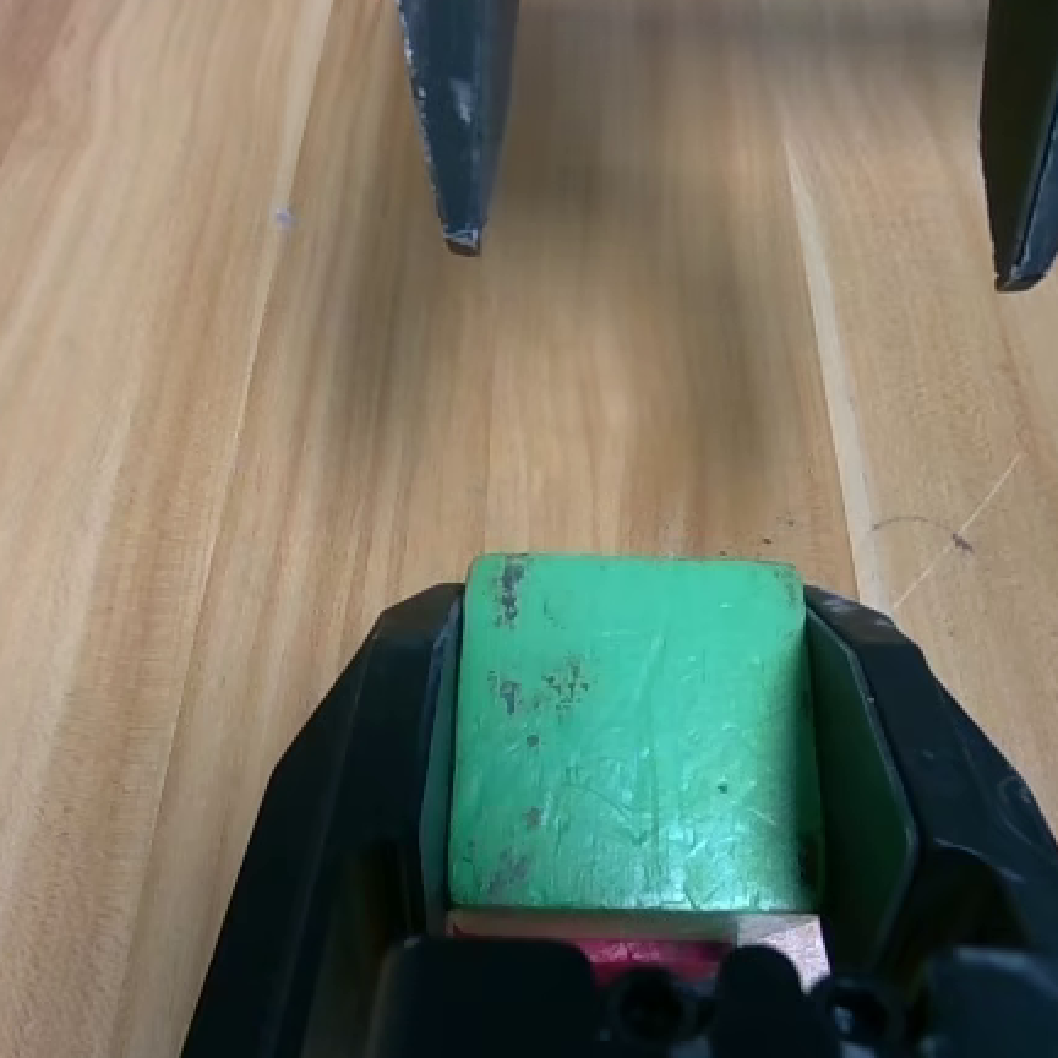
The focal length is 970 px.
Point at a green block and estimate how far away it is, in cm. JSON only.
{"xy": [635, 767], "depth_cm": 10.0}
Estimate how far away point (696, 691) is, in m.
0.105
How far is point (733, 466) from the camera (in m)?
0.220
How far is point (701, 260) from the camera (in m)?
0.254
